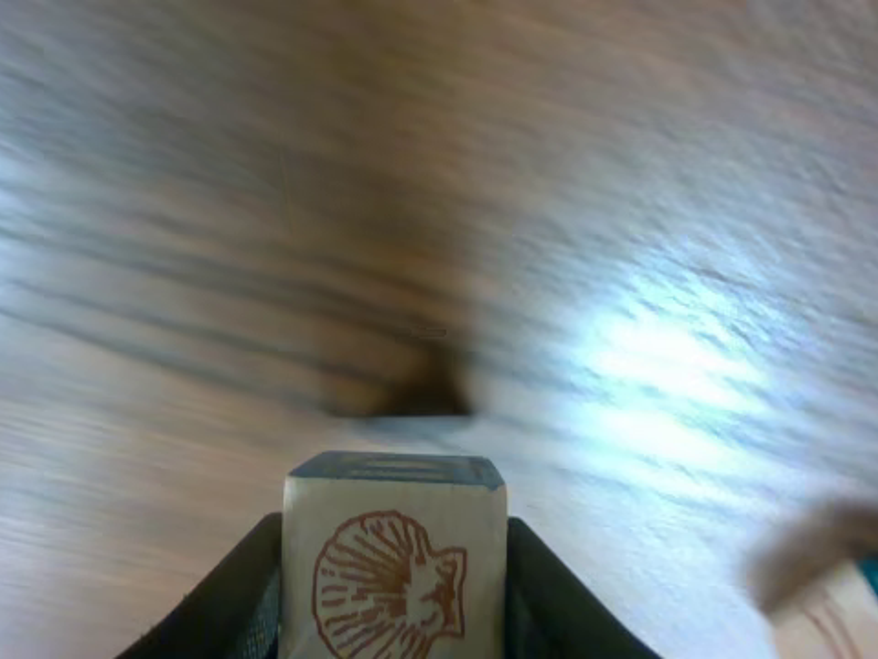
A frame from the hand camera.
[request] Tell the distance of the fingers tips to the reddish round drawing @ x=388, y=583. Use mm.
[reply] The reddish round drawing @ x=388, y=583 sits 17 millimeters from the gripper's fingertips.
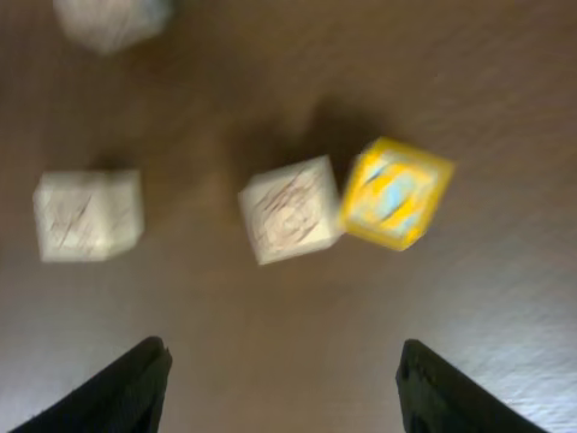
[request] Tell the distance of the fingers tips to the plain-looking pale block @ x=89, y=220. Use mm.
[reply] The plain-looking pale block @ x=89, y=220 sits 107 millimeters from the gripper's fingertips.
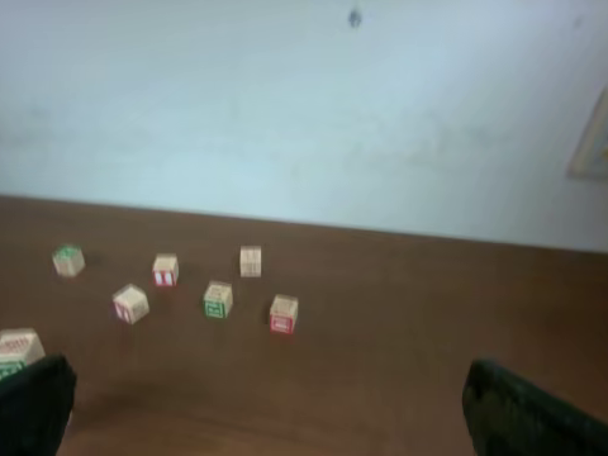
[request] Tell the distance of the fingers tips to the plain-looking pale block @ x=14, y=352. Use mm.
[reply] The plain-looking pale block @ x=14, y=352 sits 328 millimeters from the gripper's fingertips.
